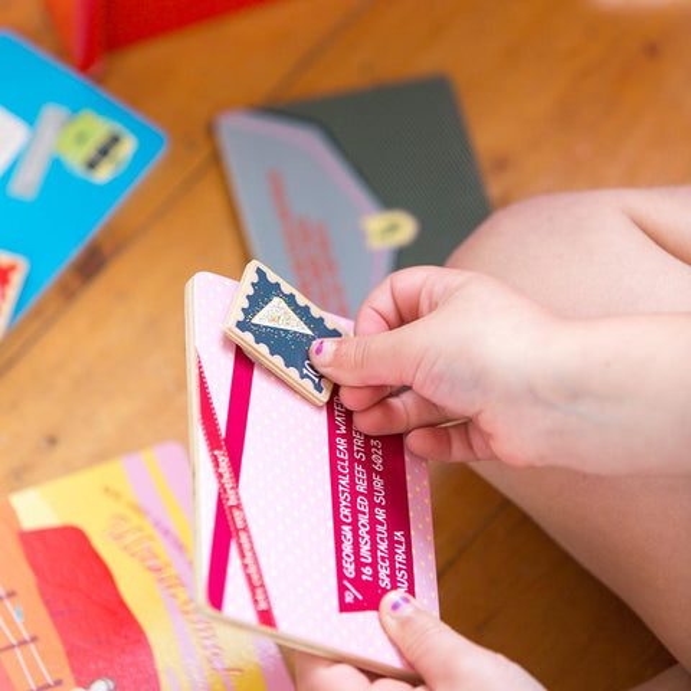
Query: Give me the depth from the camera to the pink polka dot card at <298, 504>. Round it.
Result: 51 cm.
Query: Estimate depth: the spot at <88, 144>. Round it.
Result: 70 cm.
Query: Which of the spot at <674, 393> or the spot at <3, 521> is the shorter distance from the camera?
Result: The spot at <674, 393>.
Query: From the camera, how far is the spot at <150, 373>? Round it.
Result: 67 cm.
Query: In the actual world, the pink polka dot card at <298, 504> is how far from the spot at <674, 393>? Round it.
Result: 15 cm.
